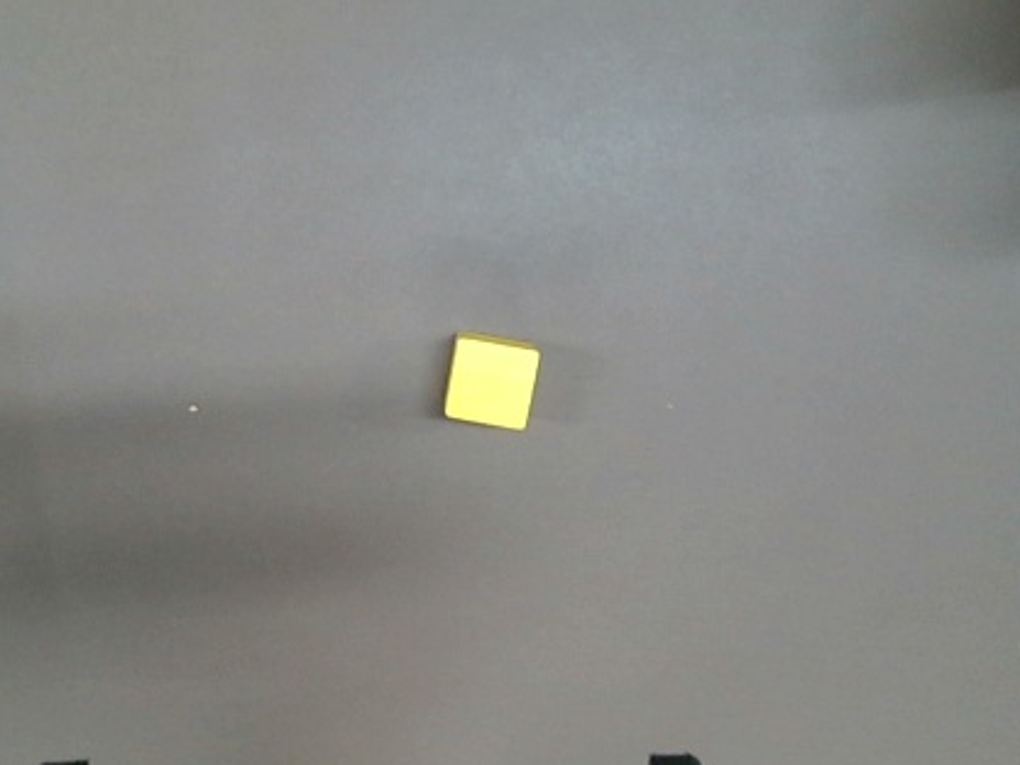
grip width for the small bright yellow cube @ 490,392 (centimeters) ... 5.0
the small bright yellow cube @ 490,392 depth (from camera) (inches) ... 22.4
